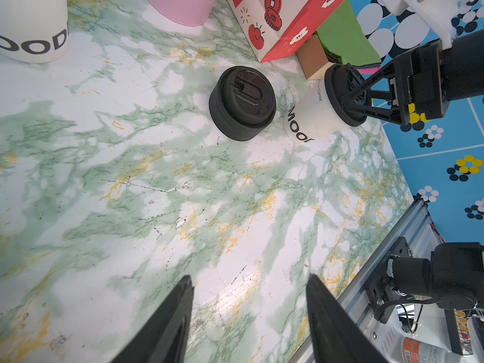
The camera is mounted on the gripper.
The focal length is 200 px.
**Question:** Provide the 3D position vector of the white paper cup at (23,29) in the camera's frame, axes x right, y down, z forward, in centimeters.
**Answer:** (-18.1, -10.3, 16.2)

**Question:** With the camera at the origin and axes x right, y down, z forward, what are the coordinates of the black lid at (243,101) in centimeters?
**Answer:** (-0.7, -7.9, 25.8)

